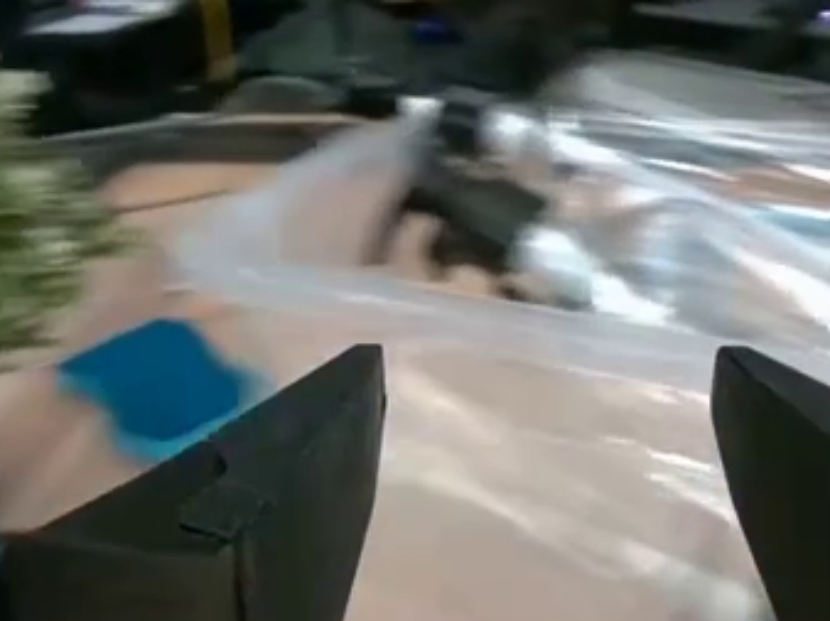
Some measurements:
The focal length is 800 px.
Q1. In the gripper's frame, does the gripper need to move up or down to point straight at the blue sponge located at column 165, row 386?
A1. down

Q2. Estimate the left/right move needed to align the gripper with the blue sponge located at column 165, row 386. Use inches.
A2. 6.7 left

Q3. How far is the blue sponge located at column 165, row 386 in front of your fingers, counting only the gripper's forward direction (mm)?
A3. 254

